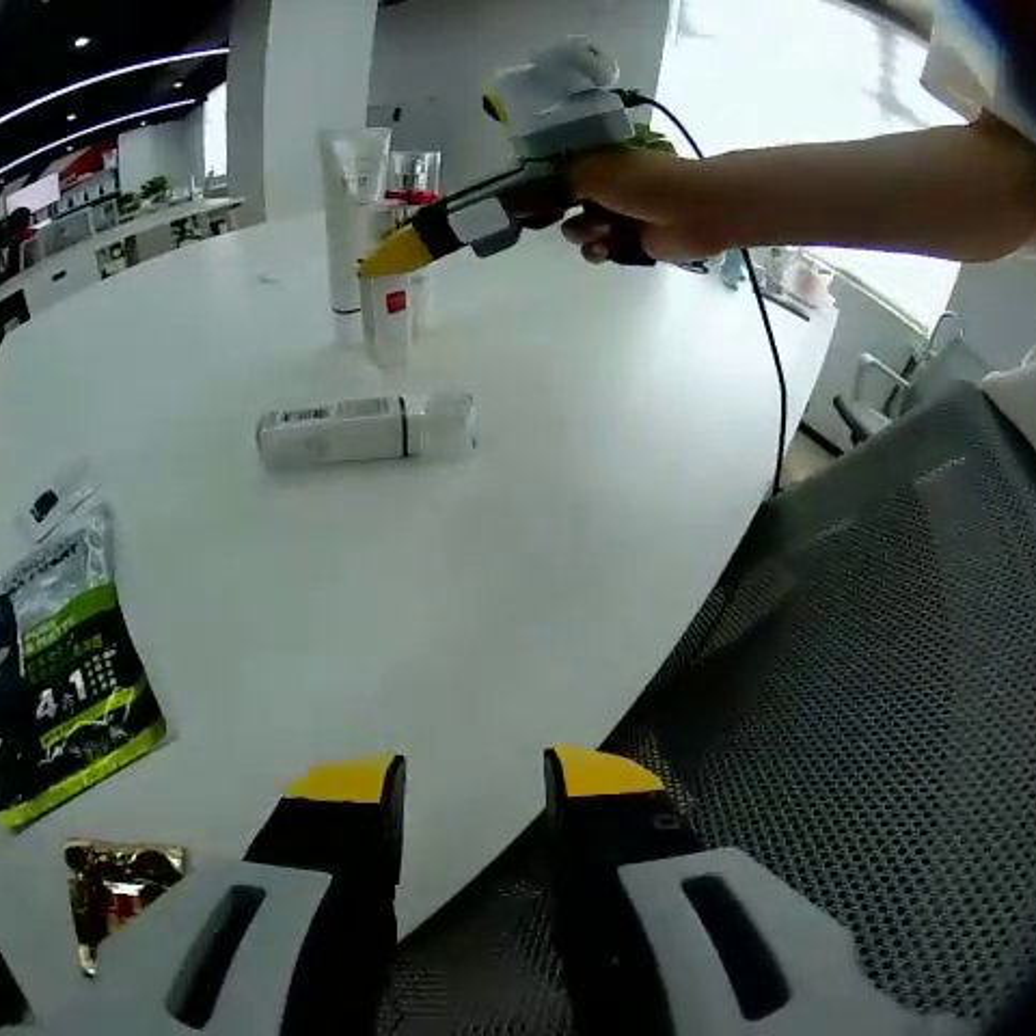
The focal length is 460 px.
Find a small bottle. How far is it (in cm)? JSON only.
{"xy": [387, 426], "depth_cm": 23.3}
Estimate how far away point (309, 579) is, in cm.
19.2
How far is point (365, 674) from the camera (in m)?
0.166
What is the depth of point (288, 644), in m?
0.170
